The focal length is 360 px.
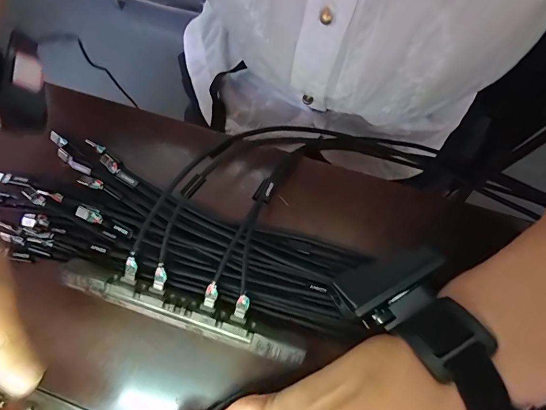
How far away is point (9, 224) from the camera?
0.268 meters

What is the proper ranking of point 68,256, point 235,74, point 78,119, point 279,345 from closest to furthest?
point 279,345
point 68,256
point 78,119
point 235,74

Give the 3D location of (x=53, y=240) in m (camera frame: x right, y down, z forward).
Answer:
(-0.164, 0.027, 0.257)

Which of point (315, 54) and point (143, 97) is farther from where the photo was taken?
point (143, 97)

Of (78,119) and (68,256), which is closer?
(68,256)

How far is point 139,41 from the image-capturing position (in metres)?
1.522

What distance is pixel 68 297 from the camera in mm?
265

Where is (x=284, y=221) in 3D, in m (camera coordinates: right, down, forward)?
(0.008, 0.013, 0.287)

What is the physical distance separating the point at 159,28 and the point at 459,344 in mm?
1719

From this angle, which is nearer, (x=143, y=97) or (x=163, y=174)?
(x=163, y=174)

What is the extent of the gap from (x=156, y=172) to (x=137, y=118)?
0.051 m

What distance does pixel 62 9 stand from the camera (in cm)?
120.8

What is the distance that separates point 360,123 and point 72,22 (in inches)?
52.31

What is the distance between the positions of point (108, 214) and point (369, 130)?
265mm

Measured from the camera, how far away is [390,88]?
0.877 ft

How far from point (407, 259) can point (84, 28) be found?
1503 millimetres

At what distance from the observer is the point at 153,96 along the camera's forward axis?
63.52 inches

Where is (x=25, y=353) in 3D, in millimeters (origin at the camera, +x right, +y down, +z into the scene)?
(-127, 76, 175)

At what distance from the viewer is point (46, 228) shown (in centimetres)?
26.8

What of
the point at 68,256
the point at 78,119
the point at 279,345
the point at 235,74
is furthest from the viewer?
the point at 235,74

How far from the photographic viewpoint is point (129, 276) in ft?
0.807

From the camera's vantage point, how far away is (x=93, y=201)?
0.877 ft

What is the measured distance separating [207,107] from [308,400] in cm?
34.7
